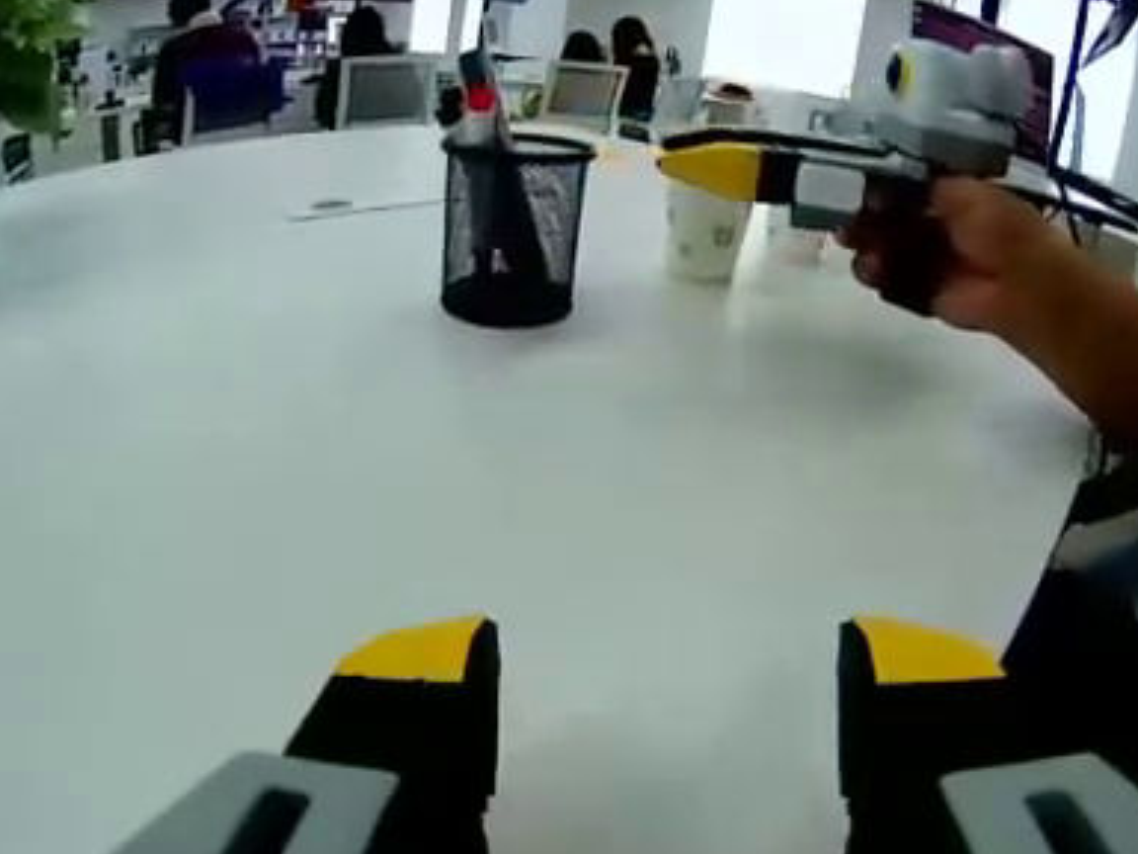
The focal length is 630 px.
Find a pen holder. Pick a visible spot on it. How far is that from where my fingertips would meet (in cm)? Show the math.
Where the fingertips would meet: at (640, 597), depth ≈ 12.4 cm
Pen holder: at (511, 197), depth ≈ 31.9 cm
Forward = object depth - fingertip depth = 31.9 - 12.4 = 19.5 cm
Right of the fingertips ≈ -7.2 cm
Down from the fingertips ≈ -13.4 cm
Straight-line distance = √(forward² + right² + down²) = √(19.5² + (-7.2)² + (-13.4)²) = 24.7 cm
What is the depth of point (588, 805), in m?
0.120
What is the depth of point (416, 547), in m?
0.189
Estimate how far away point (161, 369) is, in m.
0.249
